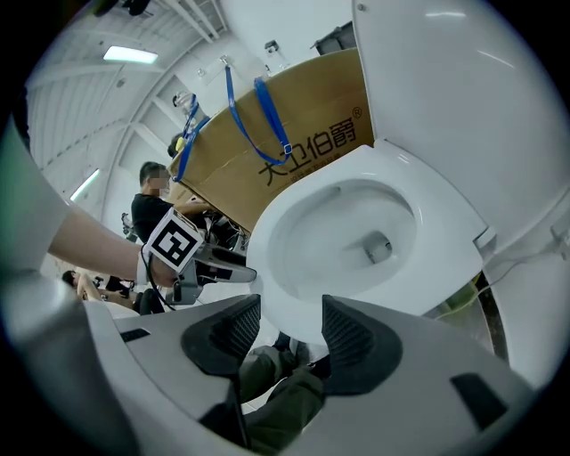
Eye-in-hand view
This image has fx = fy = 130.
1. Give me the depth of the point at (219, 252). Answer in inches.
10.9 in
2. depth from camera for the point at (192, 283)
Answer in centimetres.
18.9 cm
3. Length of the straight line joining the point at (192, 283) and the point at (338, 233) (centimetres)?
39.2 cm
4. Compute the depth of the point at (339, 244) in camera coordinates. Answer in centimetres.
41.0 cm
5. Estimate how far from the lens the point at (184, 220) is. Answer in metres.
0.174 m
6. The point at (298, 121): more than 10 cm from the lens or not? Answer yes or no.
yes
